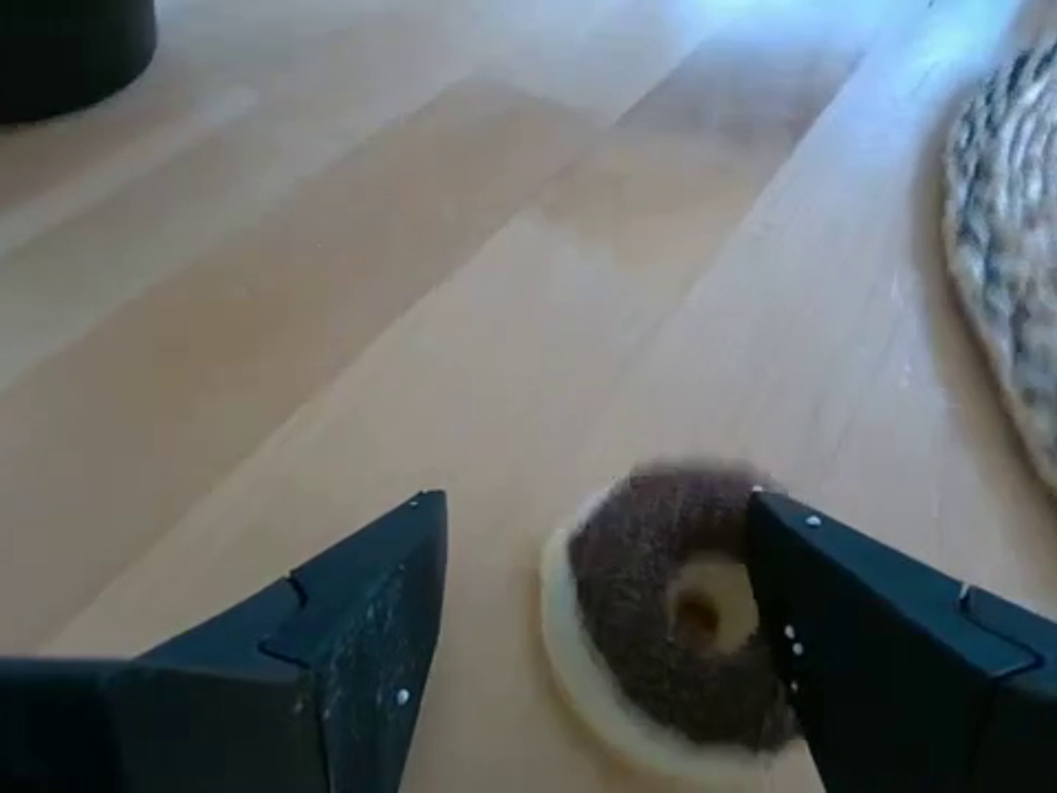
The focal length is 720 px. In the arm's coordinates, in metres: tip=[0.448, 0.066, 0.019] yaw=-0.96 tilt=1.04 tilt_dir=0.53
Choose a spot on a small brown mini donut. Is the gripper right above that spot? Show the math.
Small brown mini donut: at (655, 646)
Spot straight below the gripper: (553, 587)
Gap right in the picture ≈ 0.012 m
Gap up in the picture ≈ -0.017 m
Picture right, in the arm's axes = (cos(yaw), sin(yaw)) = (cos(-0.96), sin(-0.96)) = (0.574, -0.819)
Picture up, in the arm's axes = (-sin(yaw), cos(yaw)) = (0.819, 0.574)
Move = gap right · picture right + gap up · picture up = 0.012 · (0.574, -0.819) + (-0.017) · (0.819, 0.574) = (-0.007, -0.020) m
Target = tip + move = (0.448, 0.066) + (-0.007, -0.020) = (0.441, 0.046) m
Length of the move = √((-0.007)² + (-0.020)²) = 0.021 m
Lined up (within 0.02 m)? 0.021 ≥ 0.02, so no
